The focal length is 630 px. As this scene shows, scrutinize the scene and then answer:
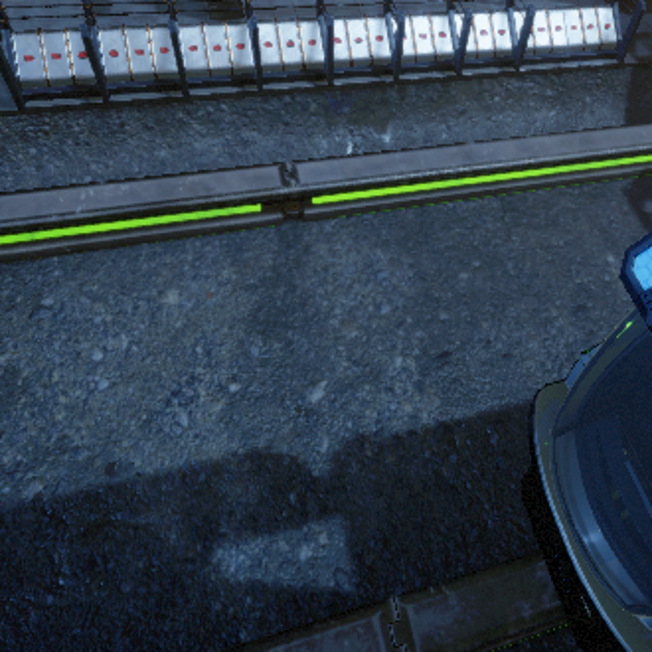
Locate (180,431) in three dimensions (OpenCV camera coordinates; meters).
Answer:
(-1.76, 1.30, 8.77)

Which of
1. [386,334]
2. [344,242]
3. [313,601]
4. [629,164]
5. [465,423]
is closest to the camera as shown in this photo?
[313,601]

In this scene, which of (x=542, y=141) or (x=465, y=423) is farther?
(x=542, y=141)

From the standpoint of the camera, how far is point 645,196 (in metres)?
11.0

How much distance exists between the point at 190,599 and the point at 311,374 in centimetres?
301

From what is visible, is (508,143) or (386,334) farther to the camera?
(508,143)

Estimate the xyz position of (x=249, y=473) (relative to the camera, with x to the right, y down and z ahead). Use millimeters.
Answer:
(-860, 1793, 8457)

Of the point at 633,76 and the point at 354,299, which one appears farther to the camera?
the point at 633,76

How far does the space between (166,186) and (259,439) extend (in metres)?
4.17

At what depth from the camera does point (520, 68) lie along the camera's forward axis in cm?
1125

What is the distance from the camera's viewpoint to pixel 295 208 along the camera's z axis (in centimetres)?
1055

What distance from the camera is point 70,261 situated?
10.2 m

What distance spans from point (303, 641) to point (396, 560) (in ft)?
5.00

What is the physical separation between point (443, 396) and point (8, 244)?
674 centimetres

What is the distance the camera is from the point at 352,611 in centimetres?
690

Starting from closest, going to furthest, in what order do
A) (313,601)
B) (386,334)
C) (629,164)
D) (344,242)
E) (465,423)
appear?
(313,601), (465,423), (386,334), (344,242), (629,164)

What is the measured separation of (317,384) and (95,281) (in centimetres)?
369

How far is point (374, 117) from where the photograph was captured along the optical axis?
1125 centimetres

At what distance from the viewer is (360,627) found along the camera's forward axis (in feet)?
22.4

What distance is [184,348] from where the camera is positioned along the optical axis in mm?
9412

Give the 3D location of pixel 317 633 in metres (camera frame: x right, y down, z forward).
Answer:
(-0.01, 3.04, 6.82)

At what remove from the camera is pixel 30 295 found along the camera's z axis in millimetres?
9925

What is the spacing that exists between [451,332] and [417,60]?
17.1ft
